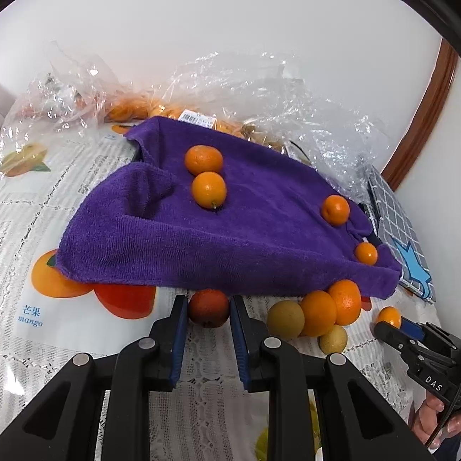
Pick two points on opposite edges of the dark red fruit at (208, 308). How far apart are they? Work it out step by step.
Real size ≈ 2.2 cm
Opposite edges: (208, 289), (208, 328)
Size in the image = 328 − 289 = 39 px
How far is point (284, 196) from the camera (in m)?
0.273
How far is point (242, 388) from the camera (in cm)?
10.8
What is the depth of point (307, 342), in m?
0.142
